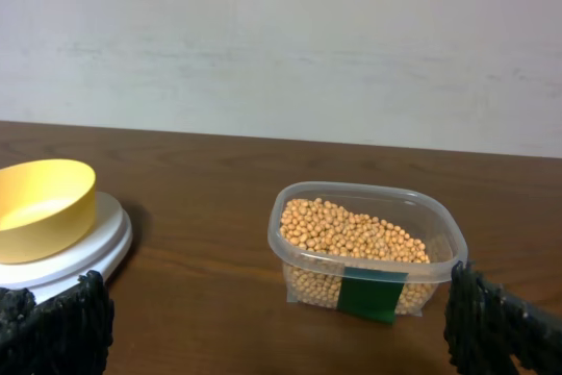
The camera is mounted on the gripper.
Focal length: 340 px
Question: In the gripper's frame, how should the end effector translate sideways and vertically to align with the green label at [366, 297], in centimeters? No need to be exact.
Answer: 7 cm right and 12 cm down

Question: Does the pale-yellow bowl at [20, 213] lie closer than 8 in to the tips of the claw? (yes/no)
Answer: no

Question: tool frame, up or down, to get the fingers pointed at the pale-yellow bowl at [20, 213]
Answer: down

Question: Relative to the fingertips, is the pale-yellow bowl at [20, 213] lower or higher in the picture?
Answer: higher

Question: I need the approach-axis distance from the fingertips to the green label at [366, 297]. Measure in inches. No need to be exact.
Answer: around 5 in

